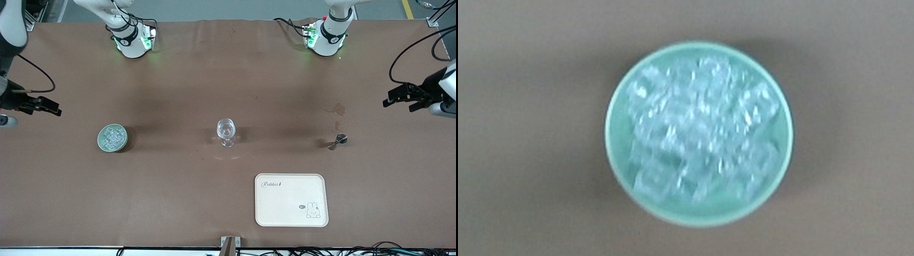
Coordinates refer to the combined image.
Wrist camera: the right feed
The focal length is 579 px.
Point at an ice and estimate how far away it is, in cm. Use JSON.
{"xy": [700, 127], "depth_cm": 42.5}
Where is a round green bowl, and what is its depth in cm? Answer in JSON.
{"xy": [621, 148], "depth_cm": 42.2}
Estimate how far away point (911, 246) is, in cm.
47.9
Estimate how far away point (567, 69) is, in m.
0.458
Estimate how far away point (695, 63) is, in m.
0.417
